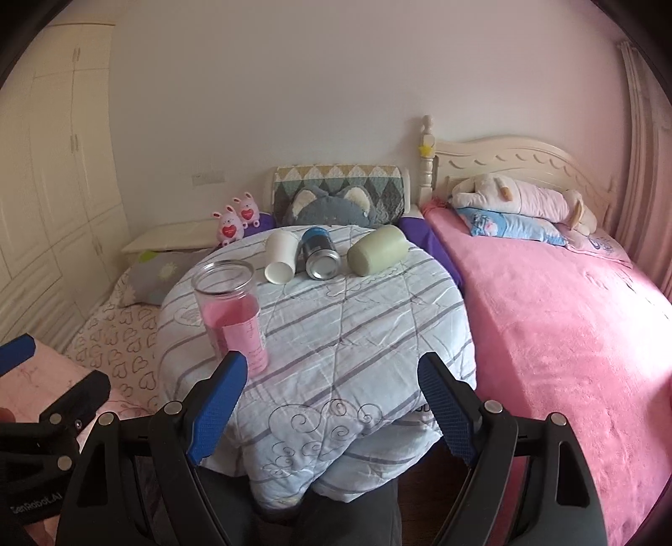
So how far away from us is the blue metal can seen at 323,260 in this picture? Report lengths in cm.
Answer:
45.0 cm
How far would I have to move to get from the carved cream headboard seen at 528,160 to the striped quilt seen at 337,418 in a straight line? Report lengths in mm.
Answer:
1685 mm
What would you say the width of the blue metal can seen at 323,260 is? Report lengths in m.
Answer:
0.059 m
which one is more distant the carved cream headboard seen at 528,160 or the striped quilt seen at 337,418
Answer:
the carved cream headboard
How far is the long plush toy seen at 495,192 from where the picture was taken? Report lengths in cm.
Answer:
103.3 cm
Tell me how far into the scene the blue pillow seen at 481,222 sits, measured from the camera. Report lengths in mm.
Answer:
1008 mm
